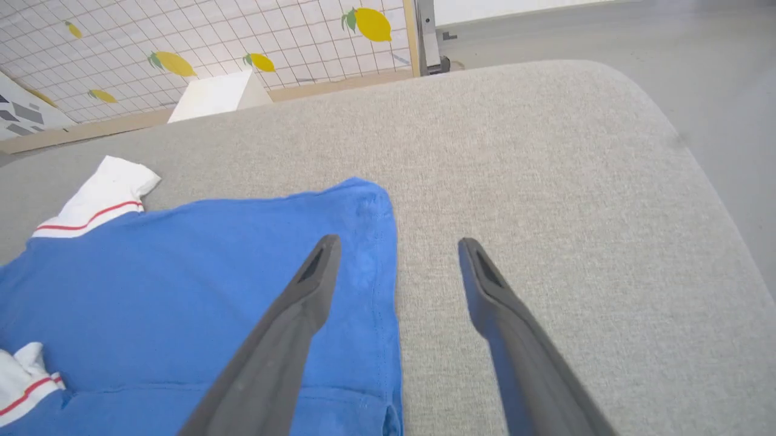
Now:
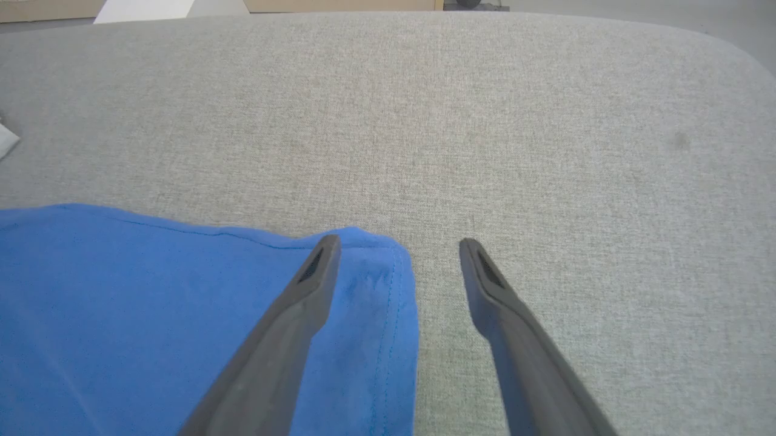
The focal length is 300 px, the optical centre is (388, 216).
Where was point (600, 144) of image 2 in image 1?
[492, 129]
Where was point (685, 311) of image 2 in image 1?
[548, 201]
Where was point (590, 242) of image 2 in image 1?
[488, 175]
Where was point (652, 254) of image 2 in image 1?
[525, 176]
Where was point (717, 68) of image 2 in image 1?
[569, 79]
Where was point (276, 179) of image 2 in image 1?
[314, 173]
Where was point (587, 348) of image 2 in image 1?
[490, 224]
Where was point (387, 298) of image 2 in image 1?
[378, 212]
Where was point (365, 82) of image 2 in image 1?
[359, 121]
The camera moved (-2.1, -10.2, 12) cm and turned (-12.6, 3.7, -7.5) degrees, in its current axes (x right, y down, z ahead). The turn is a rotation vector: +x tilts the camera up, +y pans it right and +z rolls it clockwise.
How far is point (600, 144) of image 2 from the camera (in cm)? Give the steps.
In image 1: (492, 129)
Lens distortion: small
With the camera's turn undone = (492, 129) rotated by (12.6, -3.7, 7.5) degrees = (494, 69)
Disparity in x = 494 − 600 = -106 px
Pixels from centre = 494 − 388 = 106 px
Depth = (focal length × move right − pixels from centre × move ahead) ÷ disparity = (300 × (-2.1) − 106 × 12) ÷ (-106) = (-630 − 1272) ÷ (-106) = -1902 ÷ (-106) = 17.9 cm
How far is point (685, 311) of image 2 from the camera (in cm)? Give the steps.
In image 1: (548, 201)
Lens distortion: too large to triangulate
Depth ≈ 14.5 cm
